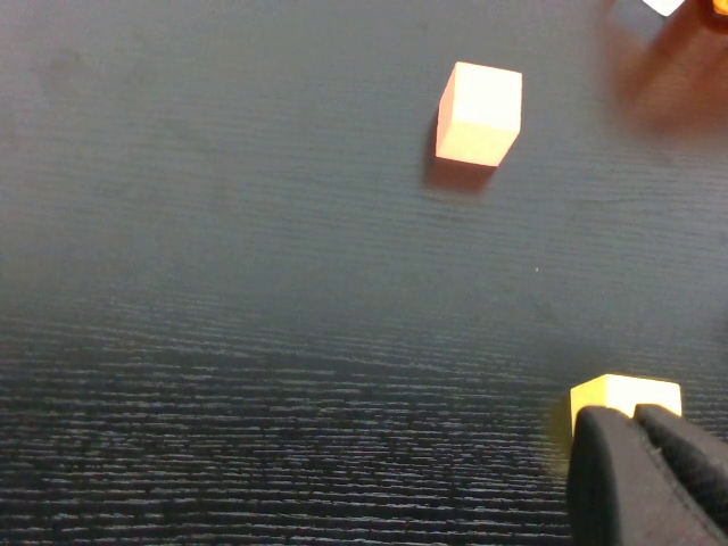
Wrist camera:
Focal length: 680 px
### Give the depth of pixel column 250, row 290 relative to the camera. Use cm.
35cm

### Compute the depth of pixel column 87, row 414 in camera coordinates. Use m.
0.32m

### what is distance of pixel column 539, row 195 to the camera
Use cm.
40cm

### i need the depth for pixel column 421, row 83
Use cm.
42cm

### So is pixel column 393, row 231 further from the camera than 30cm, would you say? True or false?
true

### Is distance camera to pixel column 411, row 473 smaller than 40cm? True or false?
true

